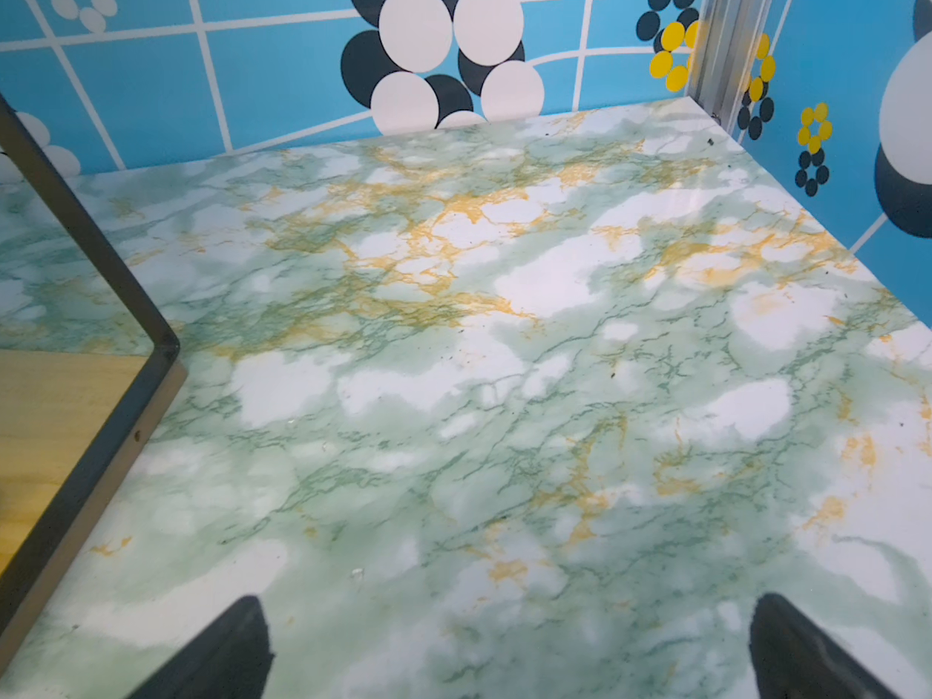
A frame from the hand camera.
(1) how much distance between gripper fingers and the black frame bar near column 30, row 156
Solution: 204 mm
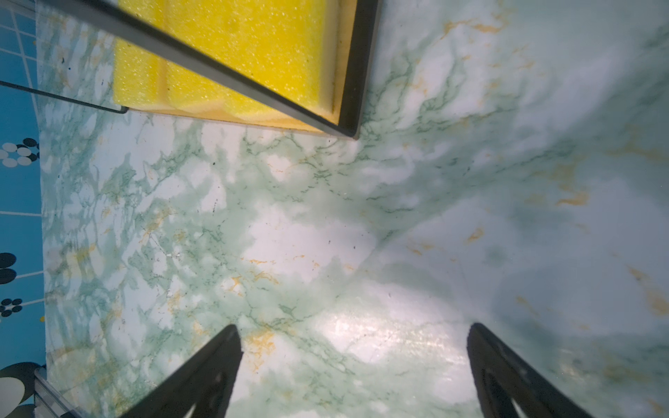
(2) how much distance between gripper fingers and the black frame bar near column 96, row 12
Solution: 108 mm
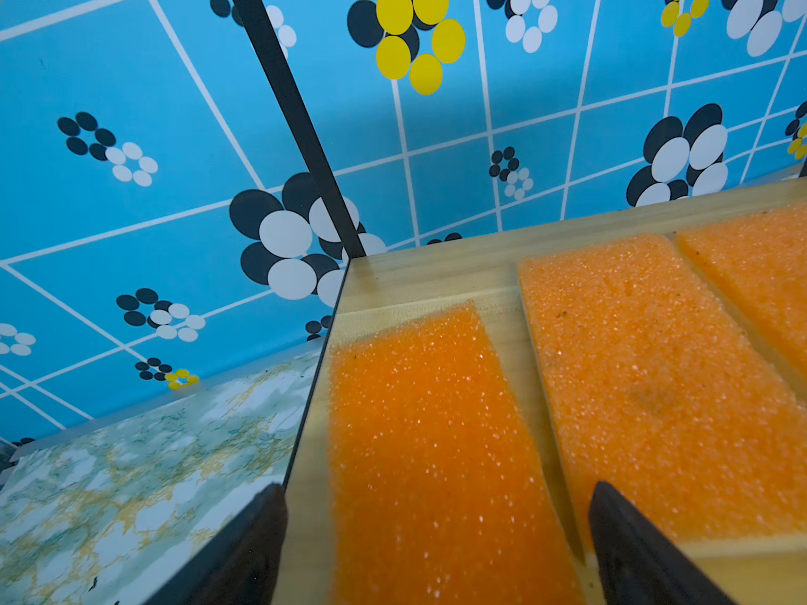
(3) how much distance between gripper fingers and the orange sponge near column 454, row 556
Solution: 16 mm
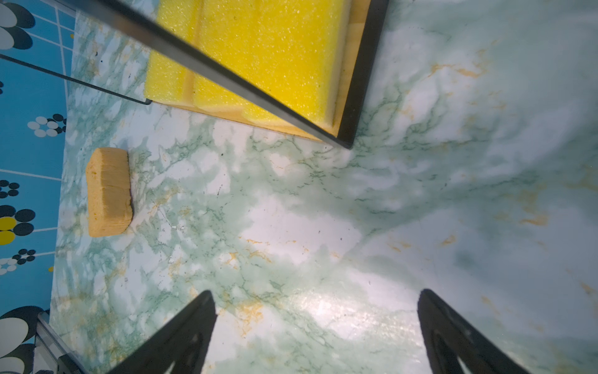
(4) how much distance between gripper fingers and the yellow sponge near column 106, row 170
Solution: 361 mm
